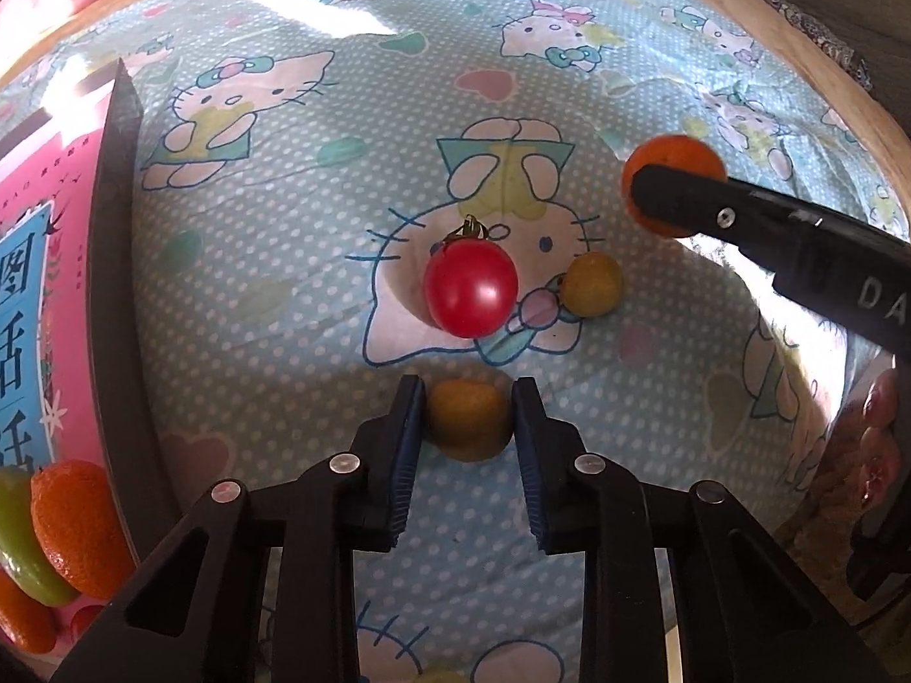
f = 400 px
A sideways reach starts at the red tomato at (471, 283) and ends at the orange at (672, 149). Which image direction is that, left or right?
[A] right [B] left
[A]
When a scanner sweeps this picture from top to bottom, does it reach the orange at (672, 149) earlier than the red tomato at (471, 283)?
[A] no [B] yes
[B]
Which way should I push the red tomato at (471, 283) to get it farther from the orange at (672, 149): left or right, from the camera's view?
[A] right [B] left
[B]
